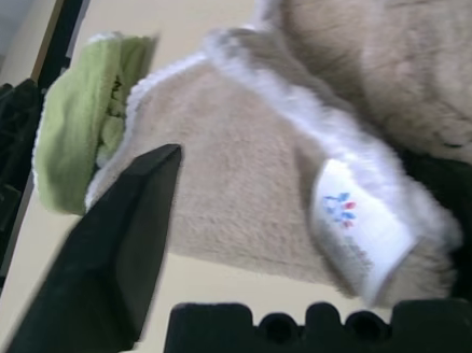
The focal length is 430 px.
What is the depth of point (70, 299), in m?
0.07
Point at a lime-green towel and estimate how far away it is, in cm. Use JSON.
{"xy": [83, 118], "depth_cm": 33.2}
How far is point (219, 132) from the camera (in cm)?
21.2
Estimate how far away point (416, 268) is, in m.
0.10
